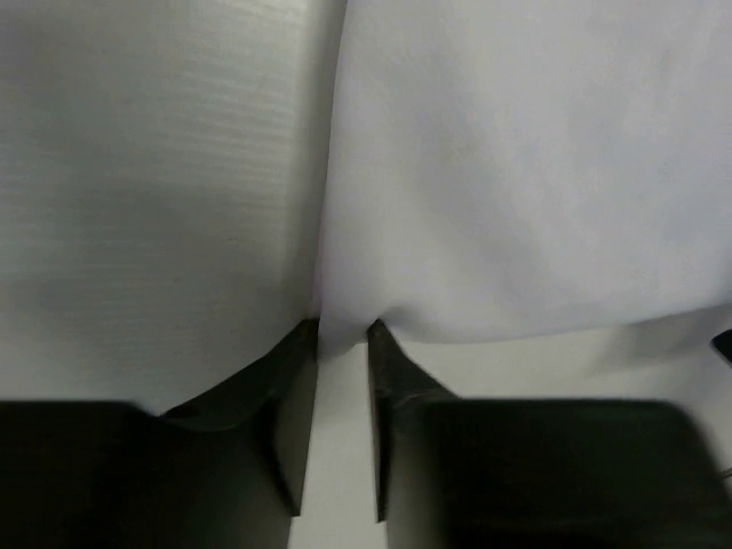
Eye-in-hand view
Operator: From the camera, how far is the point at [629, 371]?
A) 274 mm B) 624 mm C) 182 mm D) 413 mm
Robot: A)
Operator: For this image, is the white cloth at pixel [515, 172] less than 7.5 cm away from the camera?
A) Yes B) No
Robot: B)
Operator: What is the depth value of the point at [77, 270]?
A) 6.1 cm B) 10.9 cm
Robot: B)
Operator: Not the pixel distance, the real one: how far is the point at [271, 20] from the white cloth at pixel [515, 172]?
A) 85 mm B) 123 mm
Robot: A)
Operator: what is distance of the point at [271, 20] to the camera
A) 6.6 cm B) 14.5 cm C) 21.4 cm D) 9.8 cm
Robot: D)
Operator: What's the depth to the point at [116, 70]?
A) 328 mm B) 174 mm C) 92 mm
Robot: C)
